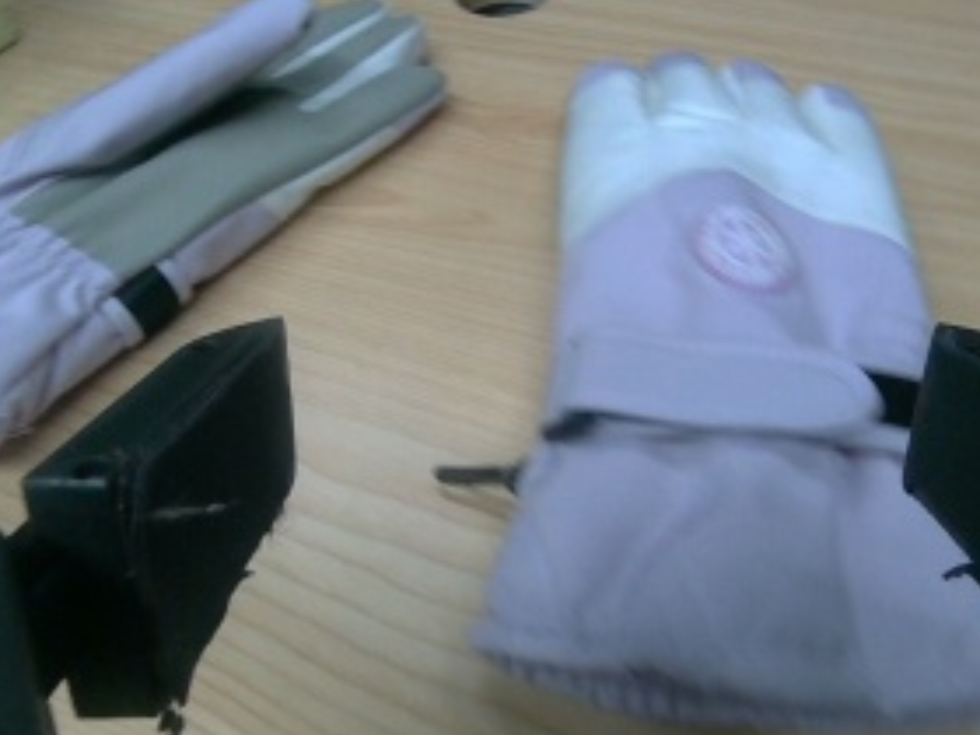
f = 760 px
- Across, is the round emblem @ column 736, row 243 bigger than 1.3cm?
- Yes
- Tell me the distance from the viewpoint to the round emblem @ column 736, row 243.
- 20.9cm
